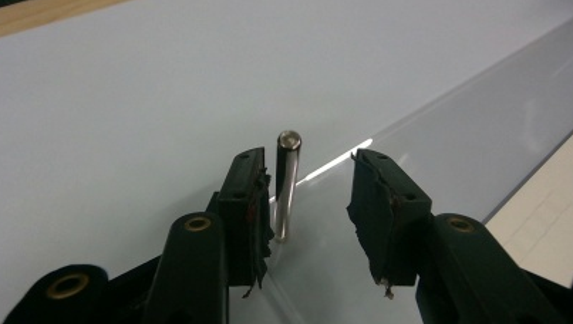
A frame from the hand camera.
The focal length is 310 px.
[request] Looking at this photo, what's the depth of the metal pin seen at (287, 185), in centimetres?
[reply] 9.5
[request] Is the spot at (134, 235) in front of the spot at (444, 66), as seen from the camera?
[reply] Yes.
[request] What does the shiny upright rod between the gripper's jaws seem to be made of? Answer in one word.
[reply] Metal
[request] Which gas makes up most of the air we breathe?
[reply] Nitrogen
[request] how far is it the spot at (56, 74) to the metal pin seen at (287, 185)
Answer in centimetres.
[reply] 16.4
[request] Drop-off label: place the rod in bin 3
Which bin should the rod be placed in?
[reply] Bin 3
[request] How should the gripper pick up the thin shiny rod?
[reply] Centre the jaws around the rod and close them gently so it doesn't slip or tip over.
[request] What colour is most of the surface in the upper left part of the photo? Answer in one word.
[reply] White
